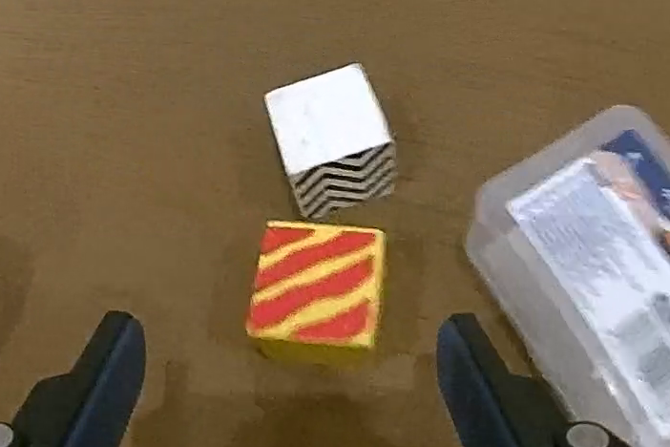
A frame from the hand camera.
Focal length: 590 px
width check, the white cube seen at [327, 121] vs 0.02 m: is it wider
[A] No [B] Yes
B
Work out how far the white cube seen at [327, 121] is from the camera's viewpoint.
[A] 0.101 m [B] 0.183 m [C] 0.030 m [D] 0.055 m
B
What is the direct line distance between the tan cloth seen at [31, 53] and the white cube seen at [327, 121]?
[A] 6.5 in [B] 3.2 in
A
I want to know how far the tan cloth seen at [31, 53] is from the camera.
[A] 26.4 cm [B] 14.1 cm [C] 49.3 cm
A
